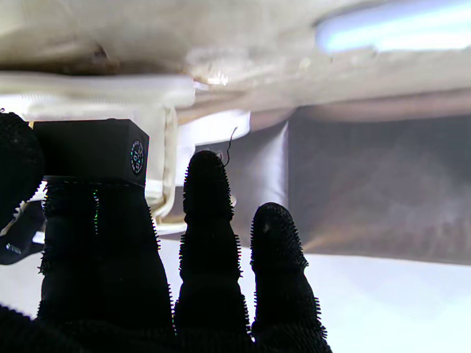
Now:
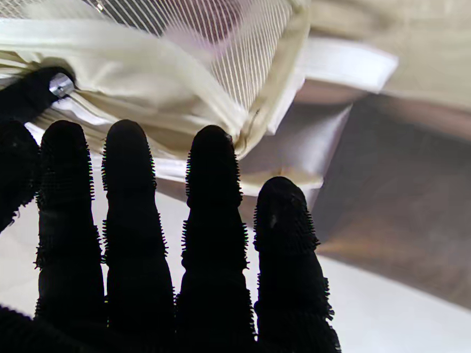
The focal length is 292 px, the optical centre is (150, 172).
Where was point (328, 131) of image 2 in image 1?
[277, 148]
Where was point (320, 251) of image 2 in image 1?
[307, 250]
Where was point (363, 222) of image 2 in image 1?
[332, 214]
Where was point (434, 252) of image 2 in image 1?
[399, 222]
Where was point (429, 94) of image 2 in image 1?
[337, 98]
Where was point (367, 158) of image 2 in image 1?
[315, 160]
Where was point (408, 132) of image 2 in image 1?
[339, 128]
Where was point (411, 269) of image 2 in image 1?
[386, 242]
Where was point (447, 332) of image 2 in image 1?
[438, 289]
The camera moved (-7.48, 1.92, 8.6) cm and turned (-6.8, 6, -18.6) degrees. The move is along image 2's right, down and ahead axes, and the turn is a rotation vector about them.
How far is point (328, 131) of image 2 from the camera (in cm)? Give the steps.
Match in image 1: (277, 148)
Lens distortion: small
With the camera's turn undone = (277, 148) rotated by (6.8, -6, 18.6) degrees = (250, 151)
Parallax in x = 250 - 328 = -78 px
Pixels from centre = 250 - 150 = 100 px
Depth = (focal length · move right - pixels from centre · move ahead) / parallax = (292 · (-7.48) - 100 · 8.6) / (-78) = (-2184.16 - 860) / (-78) = -3044.16 / (-78) = 39.0 cm
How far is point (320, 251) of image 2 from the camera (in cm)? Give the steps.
Match in image 1: (307, 250)
Lens distortion: small
With the camera's turn undone = (307, 250) rotated by (6.8, -6, 18.6) degrees = (241, 249)
Parallax in x = 241 - 320 = -79 px
Pixels from centre = 241 - 150 = 91 px
Depth = (focal length · move right - pixels from centre · move ahead) / parallax = (292 · (-7.48) - 91 · 8.6) / (-79) = (-2184.16 - 782.6) / (-79) = -2966.76 / (-79) = 37.6 cm
